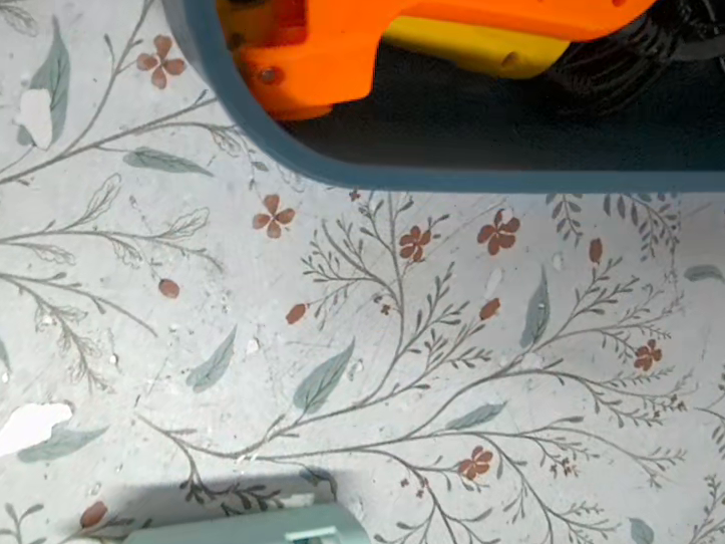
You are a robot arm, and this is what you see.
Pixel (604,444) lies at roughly 0.34m from the camera.
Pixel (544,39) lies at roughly 0.21m from the camera.
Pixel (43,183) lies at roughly 0.19m from the camera.
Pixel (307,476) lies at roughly 0.27m from the camera.
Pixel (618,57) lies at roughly 0.25m from the camera.
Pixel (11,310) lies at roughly 0.19m from the camera.
